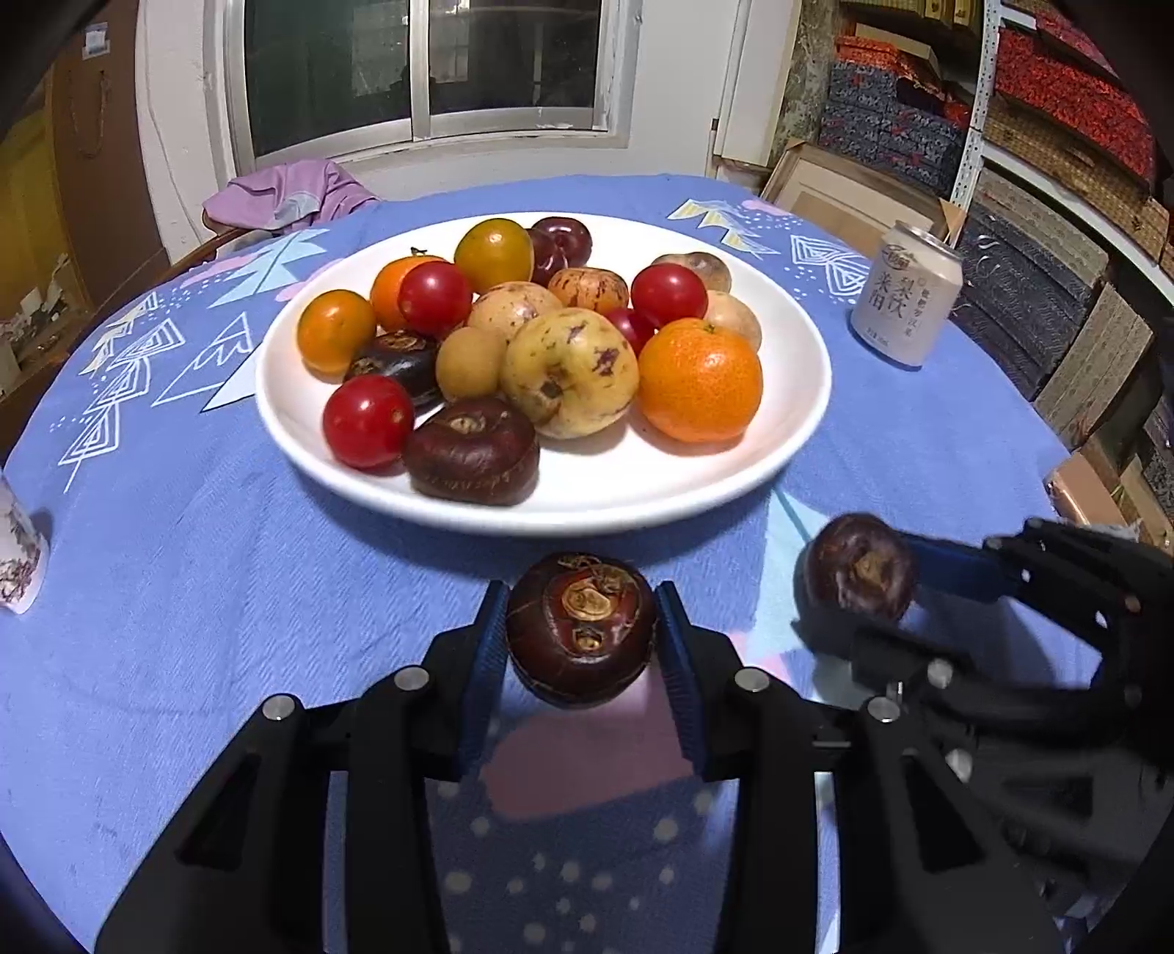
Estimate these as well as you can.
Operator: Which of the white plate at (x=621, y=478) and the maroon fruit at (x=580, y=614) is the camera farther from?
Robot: the white plate
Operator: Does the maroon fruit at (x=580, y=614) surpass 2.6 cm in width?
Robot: yes
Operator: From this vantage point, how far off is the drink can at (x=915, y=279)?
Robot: 19.9 cm
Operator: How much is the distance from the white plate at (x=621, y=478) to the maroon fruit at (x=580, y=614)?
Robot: 6.2 cm
